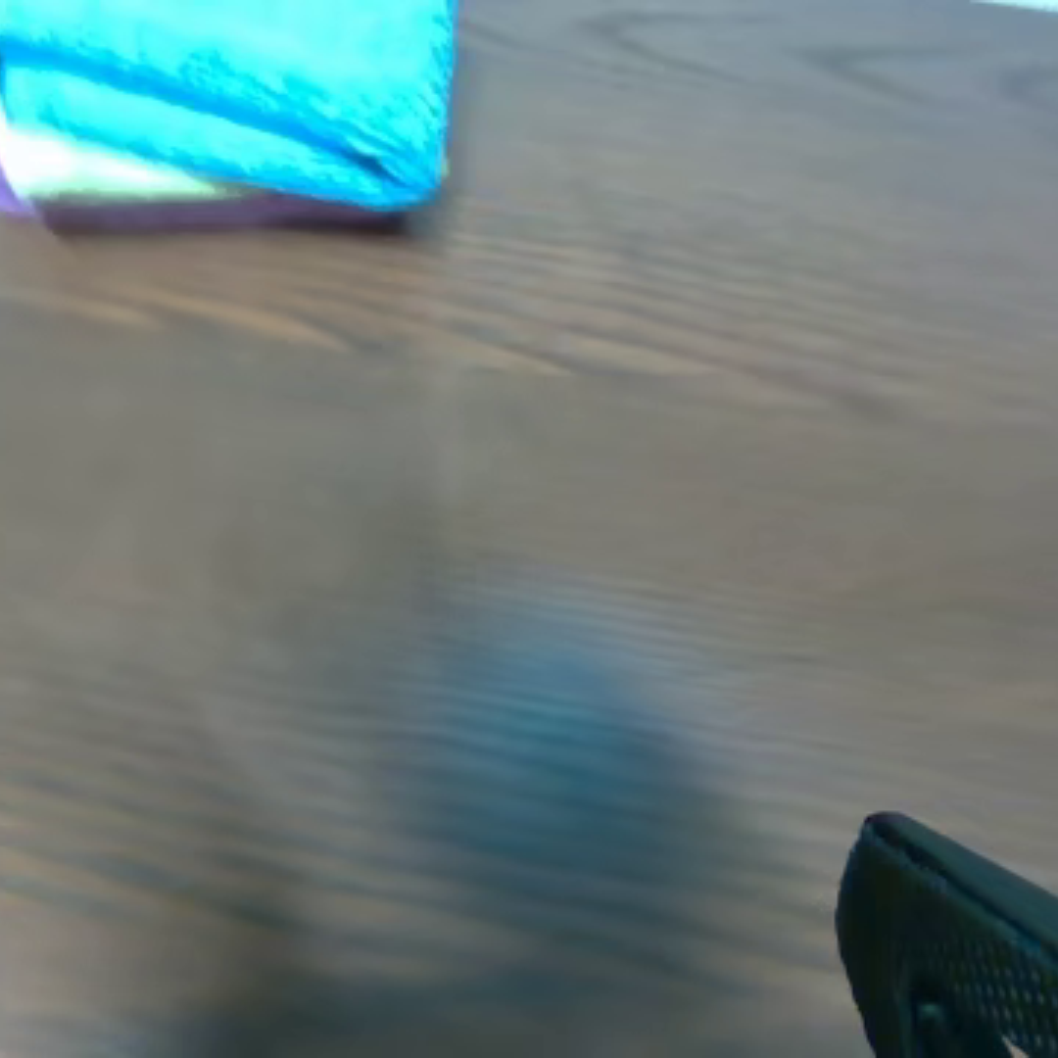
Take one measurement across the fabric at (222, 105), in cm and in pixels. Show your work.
Actual size ≈ 13.5 cm
Edges: (4, 105), (448, 105)
Size in pixels = 448 − 4 = 444 px
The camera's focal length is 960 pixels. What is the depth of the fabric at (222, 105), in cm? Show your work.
Distance = focal length × actual size / size in pixels = 960 × 13.5 / 444 = 29.2 cm
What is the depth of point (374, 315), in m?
0.314
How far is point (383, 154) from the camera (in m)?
0.290
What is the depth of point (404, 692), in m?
0.230
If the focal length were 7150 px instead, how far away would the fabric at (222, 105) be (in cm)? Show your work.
Distance = focal length × actual size / size in pixels = 7150 × 13.5 / 444 = 217.4 cm
